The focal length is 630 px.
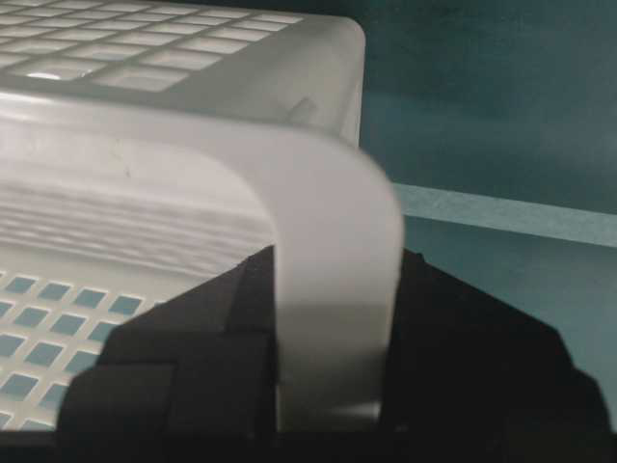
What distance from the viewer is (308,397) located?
4.19 inches

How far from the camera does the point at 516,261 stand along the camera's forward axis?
0.211 metres

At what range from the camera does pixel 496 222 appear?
20.5cm

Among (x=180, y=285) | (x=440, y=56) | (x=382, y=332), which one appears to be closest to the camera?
(x=382, y=332)

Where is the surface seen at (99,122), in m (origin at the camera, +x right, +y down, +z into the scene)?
(-0.029, -0.017, 0.090)

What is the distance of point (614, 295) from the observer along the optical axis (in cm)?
20.8

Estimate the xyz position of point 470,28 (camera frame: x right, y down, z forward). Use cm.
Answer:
(4.7, -6.0, 17.7)

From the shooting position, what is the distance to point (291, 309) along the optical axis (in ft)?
0.324

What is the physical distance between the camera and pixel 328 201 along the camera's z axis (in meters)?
0.090

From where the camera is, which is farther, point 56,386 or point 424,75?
point 56,386

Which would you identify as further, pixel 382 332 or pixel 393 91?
pixel 393 91

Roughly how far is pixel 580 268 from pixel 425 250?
0.051m

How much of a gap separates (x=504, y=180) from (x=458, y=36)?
0.048 m

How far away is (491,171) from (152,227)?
0.124 meters

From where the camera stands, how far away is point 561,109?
18.2 centimetres

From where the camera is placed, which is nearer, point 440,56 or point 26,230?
point 440,56

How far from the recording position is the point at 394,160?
20.3 cm

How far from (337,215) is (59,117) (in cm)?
4.3

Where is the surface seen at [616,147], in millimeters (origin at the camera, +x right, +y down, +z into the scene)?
(92, -27, 184)

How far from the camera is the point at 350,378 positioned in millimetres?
103

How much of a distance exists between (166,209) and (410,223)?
3.49 inches

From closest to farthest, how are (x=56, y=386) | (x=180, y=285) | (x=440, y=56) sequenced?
(x=440, y=56) → (x=56, y=386) → (x=180, y=285)
